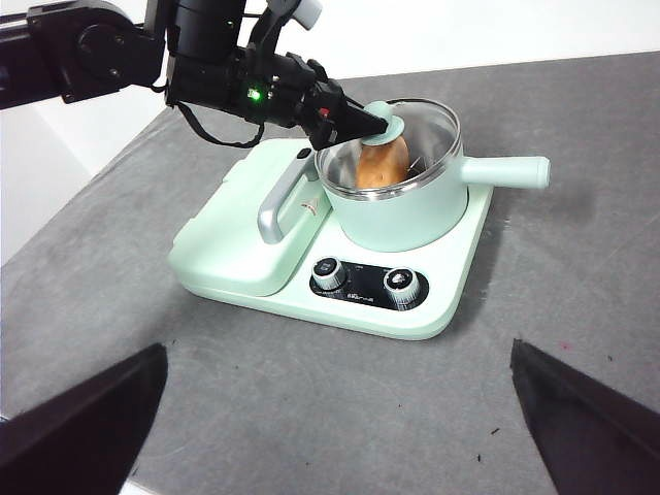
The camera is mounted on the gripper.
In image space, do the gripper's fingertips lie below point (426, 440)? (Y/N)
N

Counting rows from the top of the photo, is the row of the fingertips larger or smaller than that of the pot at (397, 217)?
larger

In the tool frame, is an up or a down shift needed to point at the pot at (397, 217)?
down

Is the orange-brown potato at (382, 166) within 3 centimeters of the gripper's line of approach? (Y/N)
N

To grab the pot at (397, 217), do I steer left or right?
right

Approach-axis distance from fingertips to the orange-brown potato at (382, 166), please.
approx. 38.4 centimeters

